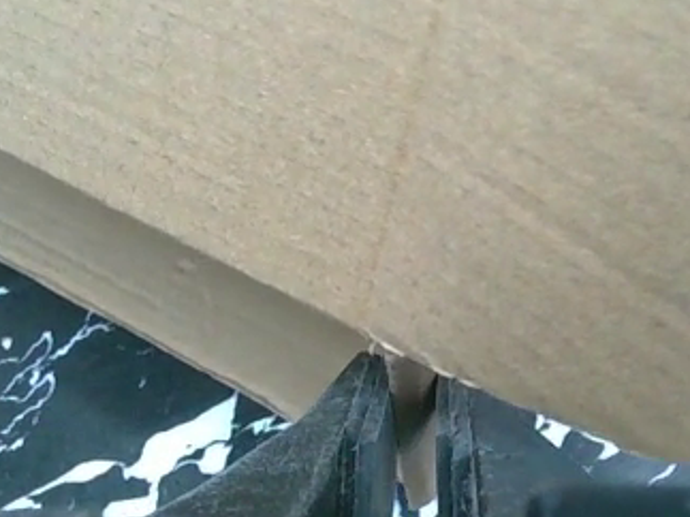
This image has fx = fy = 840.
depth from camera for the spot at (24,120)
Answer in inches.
about 4.9 in
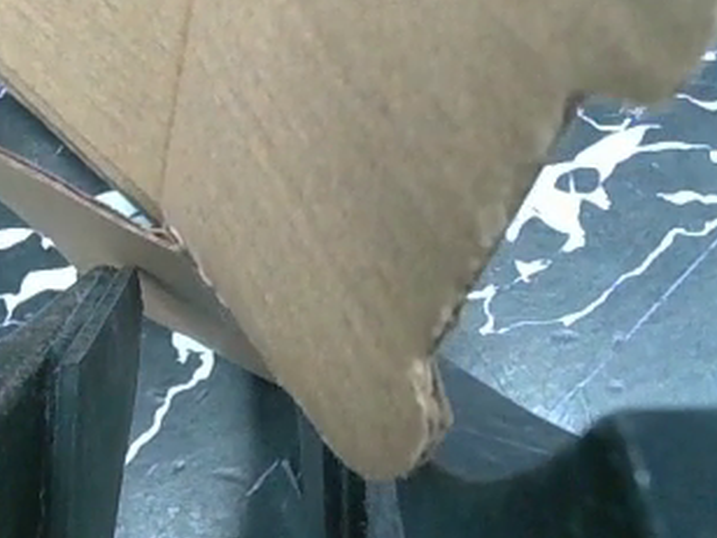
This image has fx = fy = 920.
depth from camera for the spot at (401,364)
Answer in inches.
about 3.0 in
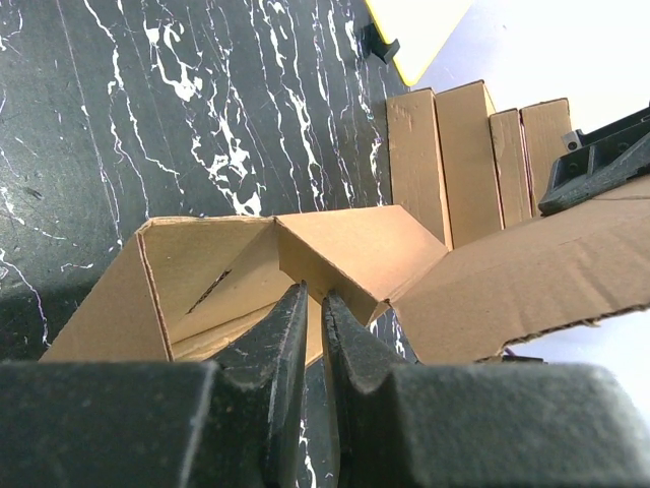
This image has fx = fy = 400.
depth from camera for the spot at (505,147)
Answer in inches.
about 18.8 in
